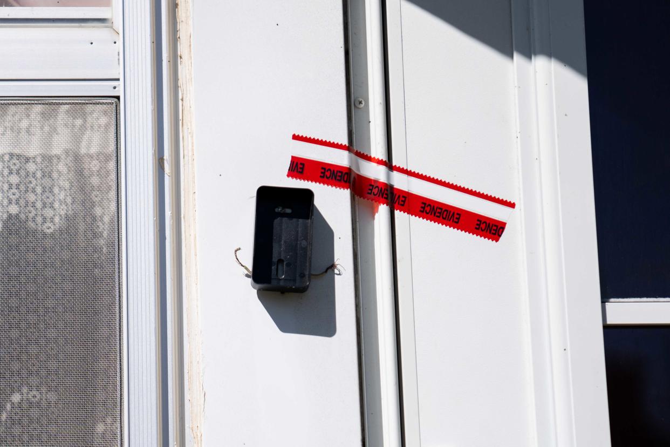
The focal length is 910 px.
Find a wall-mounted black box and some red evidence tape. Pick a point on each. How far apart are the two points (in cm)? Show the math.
Wall-mounted black box: pixel (282, 238), depth ≈ 104.7 cm
Red evidence tape: pixel (403, 188), depth ≈ 112.3 cm
Offset in the image plane ≈ 15.7 cm
Depth offset = 112.3 − 104.7 = 7.6 cm
Straight-line distance = √(offset in the image plane² + depth offset²) = √(15.7² + 7.6²) = 17.4 cm
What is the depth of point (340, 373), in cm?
106.1
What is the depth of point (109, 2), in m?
1.172
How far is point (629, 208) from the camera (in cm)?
118.2
